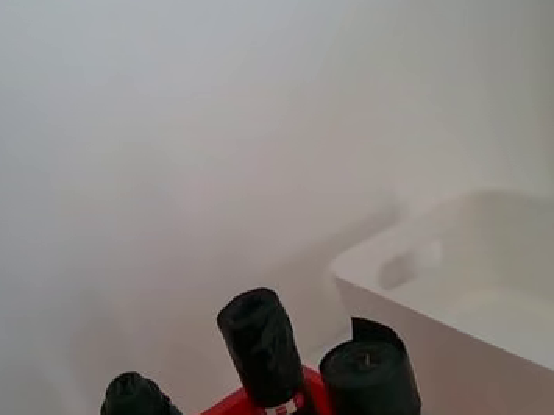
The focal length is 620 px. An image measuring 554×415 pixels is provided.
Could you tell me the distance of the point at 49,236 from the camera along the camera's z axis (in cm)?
47.4

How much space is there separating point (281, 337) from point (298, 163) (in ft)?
0.774

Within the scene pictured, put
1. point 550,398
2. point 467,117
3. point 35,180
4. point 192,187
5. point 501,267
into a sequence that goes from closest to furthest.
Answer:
point 550,398 < point 35,180 < point 192,187 < point 501,267 < point 467,117

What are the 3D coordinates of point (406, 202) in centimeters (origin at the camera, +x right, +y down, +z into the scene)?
(14.0, -0.5, 67.5)

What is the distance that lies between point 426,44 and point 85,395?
19.01 inches

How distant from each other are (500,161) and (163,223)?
1.422 feet

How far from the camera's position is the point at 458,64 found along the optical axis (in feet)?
2.256

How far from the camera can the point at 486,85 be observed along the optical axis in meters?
0.717

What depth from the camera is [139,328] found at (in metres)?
0.525

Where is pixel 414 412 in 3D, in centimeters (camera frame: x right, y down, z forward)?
(7.0, 10.5, 31.1)

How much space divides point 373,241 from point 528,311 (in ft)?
0.543

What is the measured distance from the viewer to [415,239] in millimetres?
588

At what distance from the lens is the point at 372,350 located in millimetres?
321

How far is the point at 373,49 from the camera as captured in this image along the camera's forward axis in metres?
0.622

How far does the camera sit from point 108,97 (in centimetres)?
48.6

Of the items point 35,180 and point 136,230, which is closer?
point 35,180

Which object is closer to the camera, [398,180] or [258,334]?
[258,334]

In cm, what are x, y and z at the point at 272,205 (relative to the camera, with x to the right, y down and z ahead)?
(-0.5, -0.1, 58.2)

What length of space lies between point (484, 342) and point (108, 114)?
0.324 metres

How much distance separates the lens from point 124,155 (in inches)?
19.63

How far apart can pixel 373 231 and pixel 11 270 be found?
362mm

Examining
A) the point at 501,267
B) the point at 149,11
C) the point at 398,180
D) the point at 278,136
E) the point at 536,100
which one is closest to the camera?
the point at 149,11
